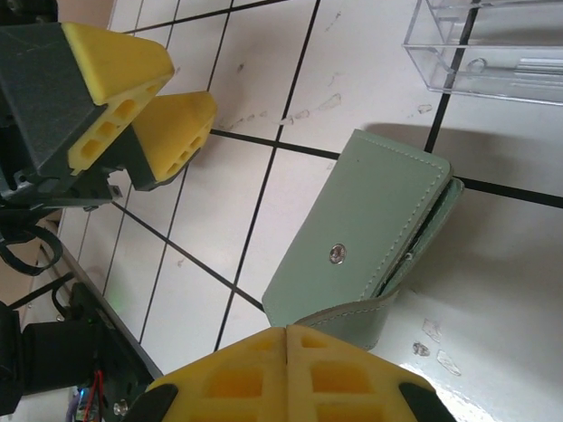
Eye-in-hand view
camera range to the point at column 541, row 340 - 12.6 centimetres
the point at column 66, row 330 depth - 32.9 centimetres
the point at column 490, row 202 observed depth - 14.3 centimetres
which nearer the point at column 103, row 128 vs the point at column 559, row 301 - the point at column 559, row 301
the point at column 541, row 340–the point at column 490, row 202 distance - 5.3 centimetres
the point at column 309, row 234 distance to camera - 16.8 centimetres
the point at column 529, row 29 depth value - 14.3 centimetres
